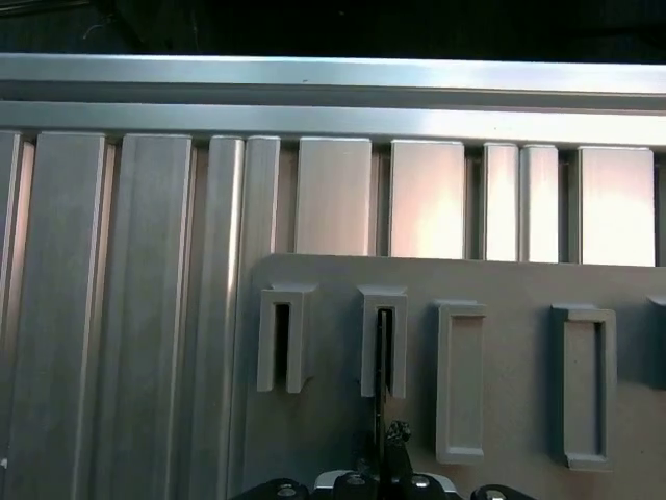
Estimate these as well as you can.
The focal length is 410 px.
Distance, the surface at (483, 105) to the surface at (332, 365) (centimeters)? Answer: 12.7 centimeters
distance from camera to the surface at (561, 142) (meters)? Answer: 0.175 meters
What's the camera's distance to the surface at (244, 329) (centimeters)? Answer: 17.1 centimeters
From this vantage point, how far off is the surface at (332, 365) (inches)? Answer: 6.5 inches
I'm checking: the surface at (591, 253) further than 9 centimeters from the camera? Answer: Yes
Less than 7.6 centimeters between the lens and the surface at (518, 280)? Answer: No
